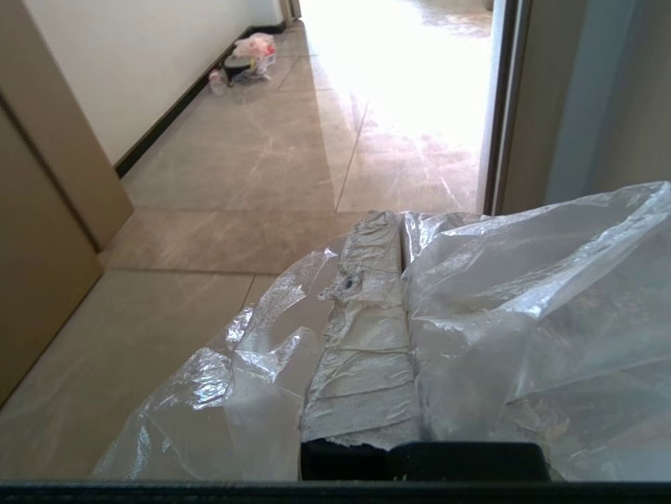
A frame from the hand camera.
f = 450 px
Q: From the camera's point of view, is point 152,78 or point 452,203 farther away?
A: point 152,78
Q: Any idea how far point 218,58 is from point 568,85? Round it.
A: 1.9 metres
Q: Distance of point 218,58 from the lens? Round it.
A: 2.2 metres
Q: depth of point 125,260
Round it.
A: 1.2 metres
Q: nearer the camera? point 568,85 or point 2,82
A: point 568,85
